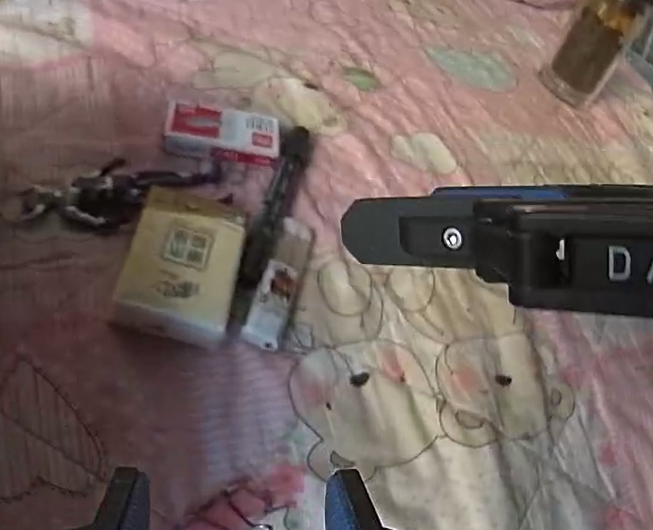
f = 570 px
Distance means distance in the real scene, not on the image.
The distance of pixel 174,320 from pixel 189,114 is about 6 inches.
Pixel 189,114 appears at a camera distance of 13 inches.
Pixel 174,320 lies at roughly 10 inches from the camera.
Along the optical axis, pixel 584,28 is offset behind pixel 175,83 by 6 inches.
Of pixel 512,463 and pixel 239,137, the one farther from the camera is pixel 239,137.
